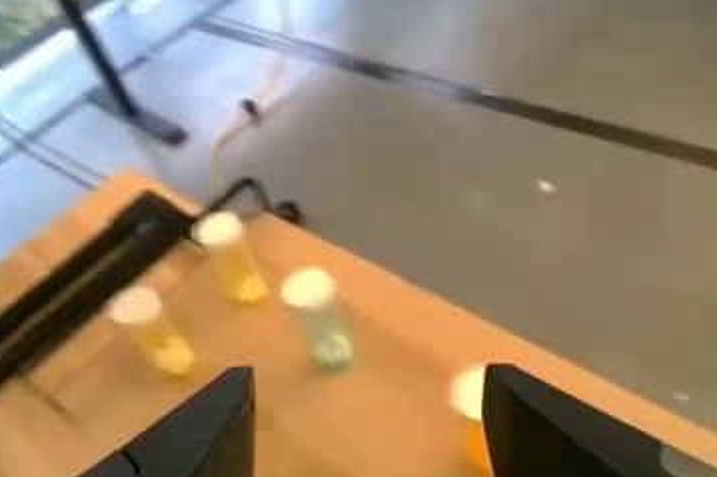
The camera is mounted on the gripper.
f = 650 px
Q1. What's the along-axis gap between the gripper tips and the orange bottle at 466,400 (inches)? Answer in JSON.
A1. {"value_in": 5.5}

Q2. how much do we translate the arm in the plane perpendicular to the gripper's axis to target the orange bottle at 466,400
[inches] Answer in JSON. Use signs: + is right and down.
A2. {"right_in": 2.0, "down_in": 3.4}

